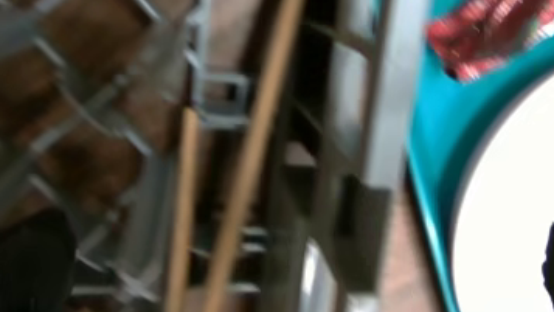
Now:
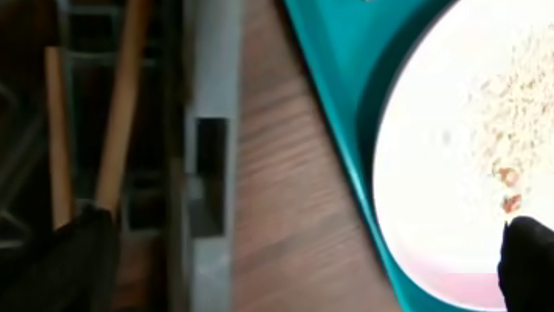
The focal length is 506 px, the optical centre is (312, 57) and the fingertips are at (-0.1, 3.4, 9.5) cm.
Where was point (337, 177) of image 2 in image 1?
[415, 246]
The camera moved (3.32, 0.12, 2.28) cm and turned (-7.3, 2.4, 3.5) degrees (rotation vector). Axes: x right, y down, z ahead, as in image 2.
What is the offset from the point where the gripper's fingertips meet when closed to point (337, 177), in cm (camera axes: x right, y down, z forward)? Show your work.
In image 1: (415, 246)
Lens distortion: small
Corrected for the turn = (415, 246) rotated by (7.3, -2.4, -3.5) degrees = (399, 169)
Parallax in x = 399 − 337 = 62 px
Pixels from centre = 399 − 312 = 87 px
Depth = (focal length × move right − pixels from centre × move ahead) ÷ parallax = (506 × 3.32 − 87 × 2.28) ÷ 62 = (1679.92 − 198.36) ÷ 62 = 1481.56 ÷ 62 = 23.9 cm
Right of the camera = (x − centre x) × depth ÷ focal length = (337 − 312) × 23.9 ÷ 506 = 1.2 cm
Down from the camera = (y − centre y) × depth ÷ focal length = (177 − 57) × 23.9 ÷ 506 = 5.7 cm
From the fingertips = (right, down, depth) − fingertips = (1.2, 5.7, 23.9) − (-0.1, 3.4, 9.5) = (1.3, 2.3, 14.4) cm
Would the fingertips close on that exact spot? no
